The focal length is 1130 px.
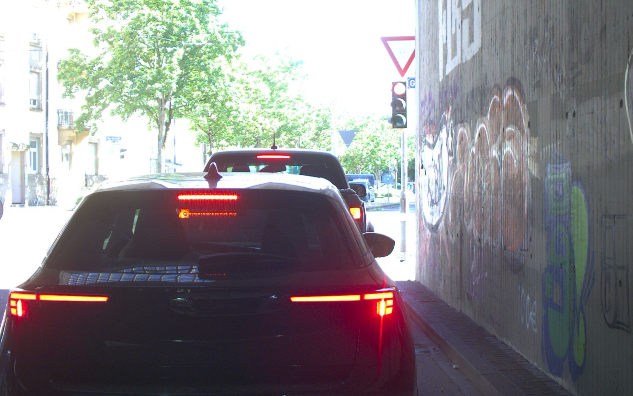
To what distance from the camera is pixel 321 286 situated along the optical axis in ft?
14.5

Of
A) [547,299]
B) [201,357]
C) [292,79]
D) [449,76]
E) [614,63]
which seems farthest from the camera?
[292,79]

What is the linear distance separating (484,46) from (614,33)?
4427 millimetres

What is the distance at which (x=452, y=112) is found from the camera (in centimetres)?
1332

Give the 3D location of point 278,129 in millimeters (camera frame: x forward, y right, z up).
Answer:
(79031, -2500, 4510)

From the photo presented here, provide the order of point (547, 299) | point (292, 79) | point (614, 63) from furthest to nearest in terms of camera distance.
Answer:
point (292, 79)
point (547, 299)
point (614, 63)

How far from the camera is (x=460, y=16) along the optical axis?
41.3 ft

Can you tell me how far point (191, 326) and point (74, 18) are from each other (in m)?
59.7

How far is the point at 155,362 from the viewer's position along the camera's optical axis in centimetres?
431

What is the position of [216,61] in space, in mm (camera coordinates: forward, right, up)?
(56427, -4914, 6573)

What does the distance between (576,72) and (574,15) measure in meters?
0.37

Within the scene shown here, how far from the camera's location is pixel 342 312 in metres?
4.42

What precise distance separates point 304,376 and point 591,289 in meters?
3.37

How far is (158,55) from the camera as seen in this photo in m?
60.4

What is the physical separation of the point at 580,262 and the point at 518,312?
2.15 m

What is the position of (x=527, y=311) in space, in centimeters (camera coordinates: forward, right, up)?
(902, 171, -93)

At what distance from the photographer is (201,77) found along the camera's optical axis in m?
58.4

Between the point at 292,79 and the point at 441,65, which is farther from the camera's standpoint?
the point at 292,79

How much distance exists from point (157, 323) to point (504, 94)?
6.26 m

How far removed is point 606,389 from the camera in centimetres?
680

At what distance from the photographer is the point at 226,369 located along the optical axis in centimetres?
430

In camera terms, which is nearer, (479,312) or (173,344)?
(173,344)

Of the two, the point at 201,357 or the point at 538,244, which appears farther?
the point at 538,244
